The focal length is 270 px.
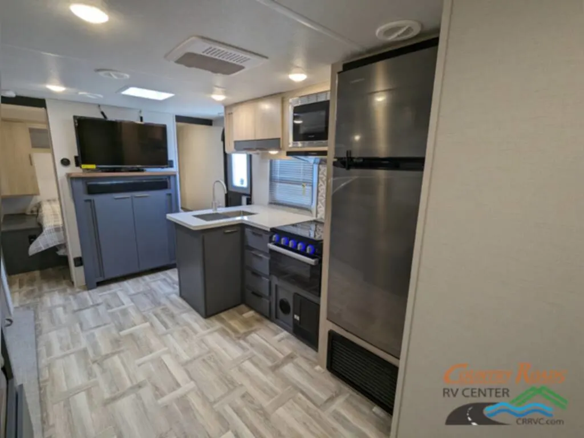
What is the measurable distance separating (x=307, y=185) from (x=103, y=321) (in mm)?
2416

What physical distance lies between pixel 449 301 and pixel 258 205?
2.78m

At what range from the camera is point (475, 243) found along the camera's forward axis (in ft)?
2.94

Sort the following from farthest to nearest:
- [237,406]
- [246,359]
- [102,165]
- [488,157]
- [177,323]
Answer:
[102,165]
[177,323]
[246,359]
[237,406]
[488,157]

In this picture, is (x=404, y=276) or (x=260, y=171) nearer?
(x=404, y=276)

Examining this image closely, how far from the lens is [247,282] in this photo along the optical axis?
279 cm

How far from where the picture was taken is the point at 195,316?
271 centimetres

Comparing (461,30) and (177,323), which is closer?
(461,30)

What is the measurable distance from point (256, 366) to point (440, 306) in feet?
5.14

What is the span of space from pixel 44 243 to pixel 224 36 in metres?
3.69

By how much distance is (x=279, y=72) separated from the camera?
194 centimetres

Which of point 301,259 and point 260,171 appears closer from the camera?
point 301,259

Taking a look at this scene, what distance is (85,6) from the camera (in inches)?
44.4

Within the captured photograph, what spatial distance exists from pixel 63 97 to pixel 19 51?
1.46 metres

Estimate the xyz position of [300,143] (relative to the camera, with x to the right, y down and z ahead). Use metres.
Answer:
(0.07, -0.64, 2.28)

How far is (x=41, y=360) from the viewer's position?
209 cm

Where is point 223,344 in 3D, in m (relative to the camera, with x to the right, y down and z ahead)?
(-0.58, 1.07, 2.31)

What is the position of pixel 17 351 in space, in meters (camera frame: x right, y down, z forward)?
(-2.19, 1.06, 2.16)

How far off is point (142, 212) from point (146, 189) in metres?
0.30

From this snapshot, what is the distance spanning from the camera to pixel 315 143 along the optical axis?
85.2 inches

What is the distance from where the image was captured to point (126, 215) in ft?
10.9

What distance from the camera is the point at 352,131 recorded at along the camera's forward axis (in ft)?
5.12

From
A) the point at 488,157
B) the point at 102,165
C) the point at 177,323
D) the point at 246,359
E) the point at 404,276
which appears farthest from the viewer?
the point at 102,165
